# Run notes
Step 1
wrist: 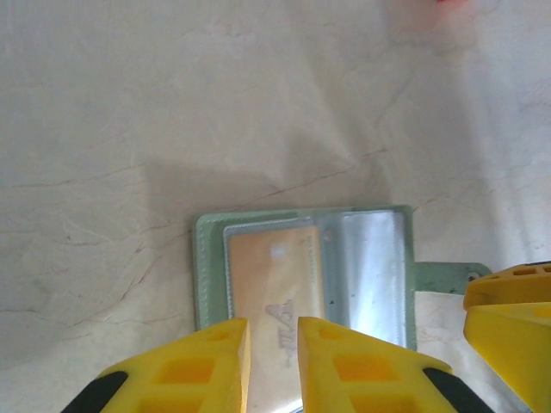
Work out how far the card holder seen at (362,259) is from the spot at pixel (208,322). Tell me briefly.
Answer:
They're about 97 mm apart.
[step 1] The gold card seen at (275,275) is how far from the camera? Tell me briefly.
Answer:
164 mm or so.
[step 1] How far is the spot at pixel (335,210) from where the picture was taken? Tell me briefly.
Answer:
Maybe 198 mm.
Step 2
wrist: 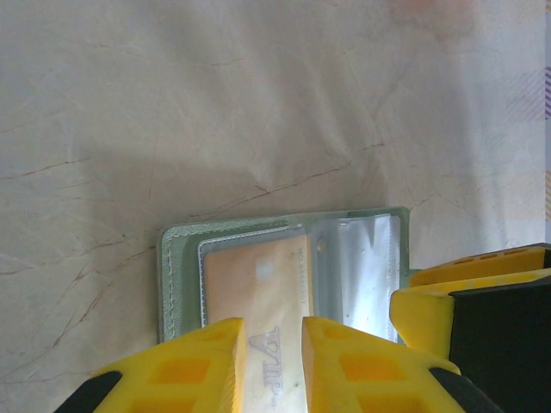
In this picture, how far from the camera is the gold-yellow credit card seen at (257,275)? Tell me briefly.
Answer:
Its depth is about 135 mm.
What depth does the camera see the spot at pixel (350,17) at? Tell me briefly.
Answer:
Depth: 182 mm.
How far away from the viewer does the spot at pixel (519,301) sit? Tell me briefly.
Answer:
Depth: 107 mm.
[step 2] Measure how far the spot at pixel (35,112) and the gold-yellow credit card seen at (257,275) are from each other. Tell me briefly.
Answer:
The distance is about 90 mm.
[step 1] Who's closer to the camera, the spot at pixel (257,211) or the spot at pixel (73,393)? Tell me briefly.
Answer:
Going with the spot at pixel (73,393).
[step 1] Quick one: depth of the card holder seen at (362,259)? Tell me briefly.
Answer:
Estimated at 197 mm.
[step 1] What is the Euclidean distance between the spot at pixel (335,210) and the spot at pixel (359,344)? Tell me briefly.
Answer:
Somewhere around 131 mm.
